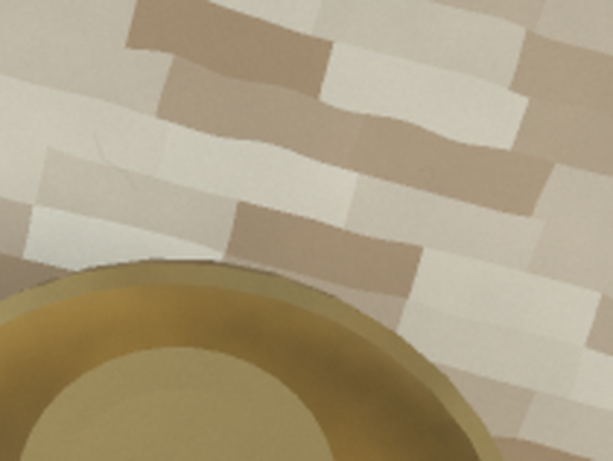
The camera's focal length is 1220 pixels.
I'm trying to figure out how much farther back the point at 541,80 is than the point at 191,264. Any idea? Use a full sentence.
The extra depth of the point at 541,80 over the point at 191,264 is 0.038 m.

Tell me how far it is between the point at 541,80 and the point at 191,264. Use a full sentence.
The vector from the point at 541,80 to the point at 191,264 has a length of 0.074 m.

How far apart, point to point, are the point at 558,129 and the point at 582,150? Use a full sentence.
The segment joining the point at 558,129 and the point at 582,150 has a length of 0.006 m.

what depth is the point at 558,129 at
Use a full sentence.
The point at 558,129 lies at roughly 0.210 m from the camera.

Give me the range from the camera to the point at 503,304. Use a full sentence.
The scene depth at the point at 503,304 is 0.217 m.

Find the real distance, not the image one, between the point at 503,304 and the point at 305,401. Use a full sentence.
Measured in 3D, the distance from the point at 503,304 to the point at 305,401 is 0.039 m.

